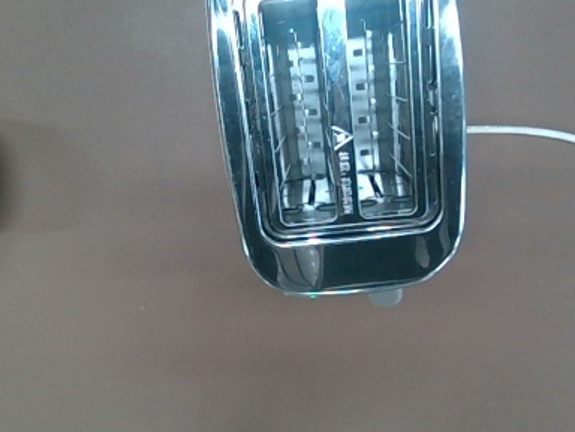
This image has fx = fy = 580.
The depth of point column 122, row 248 is fifty-eight centimetres.
The depth of point column 393, row 114 is thirty-eight centimetres.
The depth of point column 231, row 74 is thirty-six centimetres.
